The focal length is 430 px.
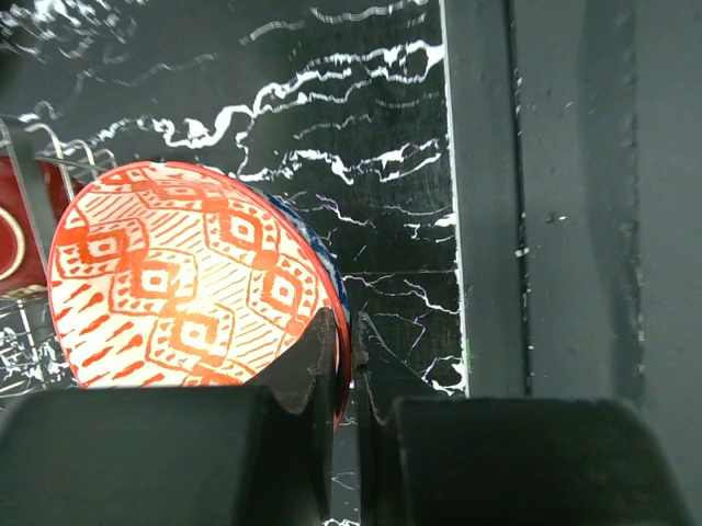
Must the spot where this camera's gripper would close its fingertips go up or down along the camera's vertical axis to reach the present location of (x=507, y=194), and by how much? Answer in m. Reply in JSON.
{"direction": "up", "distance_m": 0.064}

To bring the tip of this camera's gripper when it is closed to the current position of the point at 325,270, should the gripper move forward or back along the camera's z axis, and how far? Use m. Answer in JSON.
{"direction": "back", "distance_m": 0.026}

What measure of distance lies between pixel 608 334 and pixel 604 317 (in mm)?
11

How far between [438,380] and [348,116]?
245 mm

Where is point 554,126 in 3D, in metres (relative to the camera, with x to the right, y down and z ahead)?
(0.118, -0.082, 0.248)

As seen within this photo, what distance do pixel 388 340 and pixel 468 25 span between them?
0.754ft

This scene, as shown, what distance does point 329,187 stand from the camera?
0.308 metres

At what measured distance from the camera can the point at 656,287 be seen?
239mm

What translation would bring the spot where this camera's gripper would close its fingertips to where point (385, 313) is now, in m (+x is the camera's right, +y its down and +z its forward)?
(0.025, 0.014, 0.156)

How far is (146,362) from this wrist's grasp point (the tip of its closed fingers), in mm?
89

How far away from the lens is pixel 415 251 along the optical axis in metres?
0.291

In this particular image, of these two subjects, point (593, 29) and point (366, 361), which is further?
point (593, 29)

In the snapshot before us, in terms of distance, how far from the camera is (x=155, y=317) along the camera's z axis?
175mm

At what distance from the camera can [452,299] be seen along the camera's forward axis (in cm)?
28.6

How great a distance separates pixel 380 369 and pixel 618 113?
0.226m

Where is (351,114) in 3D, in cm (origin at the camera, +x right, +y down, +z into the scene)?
(-0.1, -10.5, 29.4)

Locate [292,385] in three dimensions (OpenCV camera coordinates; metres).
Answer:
(-0.012, 0.023, 0.084)

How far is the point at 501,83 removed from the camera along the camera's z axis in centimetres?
25.7

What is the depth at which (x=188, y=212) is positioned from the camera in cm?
16.1

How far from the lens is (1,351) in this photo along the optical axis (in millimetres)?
482

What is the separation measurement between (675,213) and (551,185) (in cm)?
6.5

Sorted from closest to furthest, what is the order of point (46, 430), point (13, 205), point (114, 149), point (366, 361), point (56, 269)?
1. point (46, 430)
2. point (366, 361)
3. point (56, 269)
4. point (13, 205)
5. point (114, 149)

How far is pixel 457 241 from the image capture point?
11.02 inches

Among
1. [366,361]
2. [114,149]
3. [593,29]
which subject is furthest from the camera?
[114,149]

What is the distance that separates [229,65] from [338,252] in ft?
0.545

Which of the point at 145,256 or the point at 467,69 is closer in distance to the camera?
the point at 145,256

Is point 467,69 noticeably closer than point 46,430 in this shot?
No
